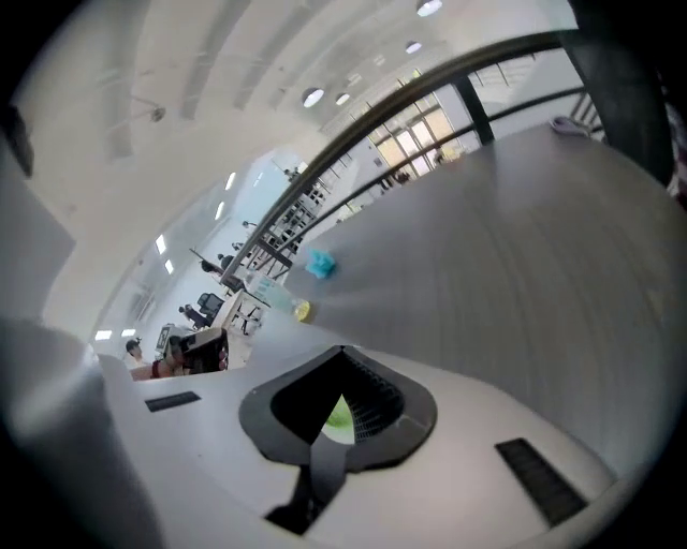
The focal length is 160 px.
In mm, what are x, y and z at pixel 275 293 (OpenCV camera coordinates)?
(-164, 55, 373)

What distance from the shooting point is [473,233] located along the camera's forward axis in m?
0.23

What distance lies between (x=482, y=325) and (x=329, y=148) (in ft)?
2.16

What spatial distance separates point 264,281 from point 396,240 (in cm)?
32.0

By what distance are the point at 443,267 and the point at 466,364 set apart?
148mm

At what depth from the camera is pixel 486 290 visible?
0.565 feet

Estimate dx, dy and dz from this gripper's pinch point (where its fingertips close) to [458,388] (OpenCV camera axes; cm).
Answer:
(13.6, 7.9, 2.9)

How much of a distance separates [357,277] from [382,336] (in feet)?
0.53

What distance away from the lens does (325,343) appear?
313 mm

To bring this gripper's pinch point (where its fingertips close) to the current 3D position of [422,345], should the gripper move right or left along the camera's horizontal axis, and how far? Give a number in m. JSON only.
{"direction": "right", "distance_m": 0.112}

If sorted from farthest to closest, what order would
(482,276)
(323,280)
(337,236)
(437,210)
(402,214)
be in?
(337,236), (323,280), (402,214), (437,210), (482,276)

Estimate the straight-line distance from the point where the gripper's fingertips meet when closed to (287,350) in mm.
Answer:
344

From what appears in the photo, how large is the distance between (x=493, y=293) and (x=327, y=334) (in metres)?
0.30

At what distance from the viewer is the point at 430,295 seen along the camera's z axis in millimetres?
229

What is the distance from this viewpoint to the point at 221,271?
222.4 cm

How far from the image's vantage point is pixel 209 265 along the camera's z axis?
6.944 ft

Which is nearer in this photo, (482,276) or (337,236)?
(482,276)

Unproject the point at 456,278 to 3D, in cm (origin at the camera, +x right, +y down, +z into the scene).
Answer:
(16.8, 1.1, 21.3)

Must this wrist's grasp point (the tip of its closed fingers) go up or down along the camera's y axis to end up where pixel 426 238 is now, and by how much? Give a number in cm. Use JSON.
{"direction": "up", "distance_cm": 11.7}

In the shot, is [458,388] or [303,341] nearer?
[458,388]

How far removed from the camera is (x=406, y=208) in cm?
40.8

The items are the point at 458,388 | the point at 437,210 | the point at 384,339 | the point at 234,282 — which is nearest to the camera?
the point at 458,388

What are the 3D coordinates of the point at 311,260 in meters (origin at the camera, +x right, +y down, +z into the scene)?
(-0.095, -0.032, 0.481)

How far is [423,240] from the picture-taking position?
30.2 centimetres

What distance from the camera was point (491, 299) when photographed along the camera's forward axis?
0.532 ft

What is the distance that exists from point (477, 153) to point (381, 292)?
479mm
